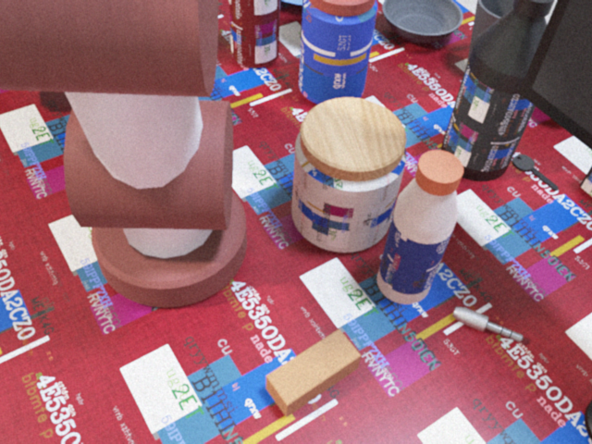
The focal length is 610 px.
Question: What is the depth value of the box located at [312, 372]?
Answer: 0.431 m.

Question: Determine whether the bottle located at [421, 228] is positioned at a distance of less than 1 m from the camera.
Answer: Yes.

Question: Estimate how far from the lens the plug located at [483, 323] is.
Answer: 0.474 m.

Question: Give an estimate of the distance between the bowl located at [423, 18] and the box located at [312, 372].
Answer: 0.499 m.

